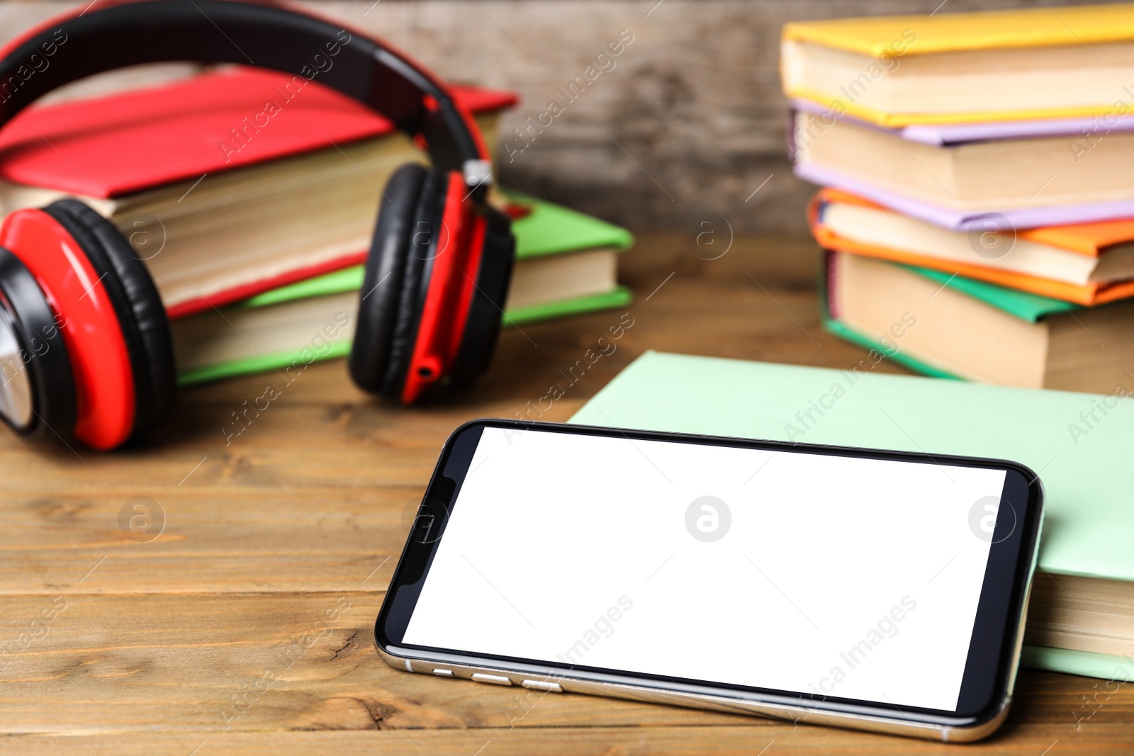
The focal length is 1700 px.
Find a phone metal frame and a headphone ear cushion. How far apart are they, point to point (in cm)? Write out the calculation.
Phone metal frame: pixel (733, 695), depth ≈ 37.0 cm
Headphone ear cushion: pixel (127, 308), depth ≈ 48.5 cm
Gap across the image ≈ 18.4 cm
Depth gap = 48.5 − 37.0 = 11.5 cm
Distance = √(gap across the image² + depth gap²) = √(18.4² + 11.5²) = 21.7 cm
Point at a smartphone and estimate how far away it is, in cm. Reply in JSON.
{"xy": [719, 574], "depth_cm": 38.9}
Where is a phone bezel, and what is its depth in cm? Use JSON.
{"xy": [982, 640], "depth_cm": 36.6}
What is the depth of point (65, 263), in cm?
48.2
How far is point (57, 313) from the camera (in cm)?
48.2
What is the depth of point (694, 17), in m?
0.711
